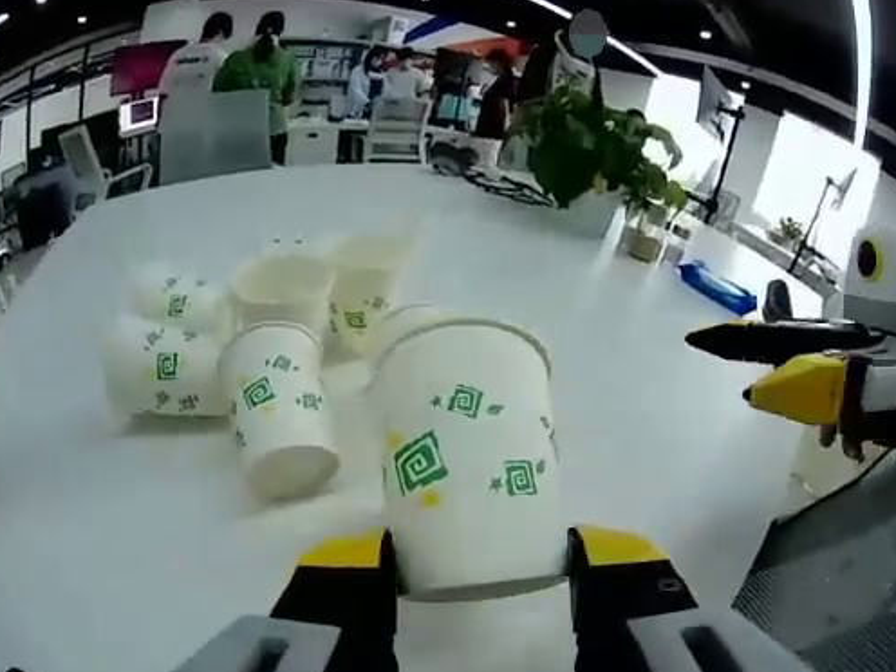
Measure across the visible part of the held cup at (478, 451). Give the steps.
True span ≈ 5.0 cm
Opposite edges: (382, 462), (554, 444)
Span in pixels = √((554 - 382)² + (462 - 444)²) = 173 px
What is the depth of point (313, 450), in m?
0.17
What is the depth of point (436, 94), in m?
3.35
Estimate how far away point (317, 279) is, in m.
0.23
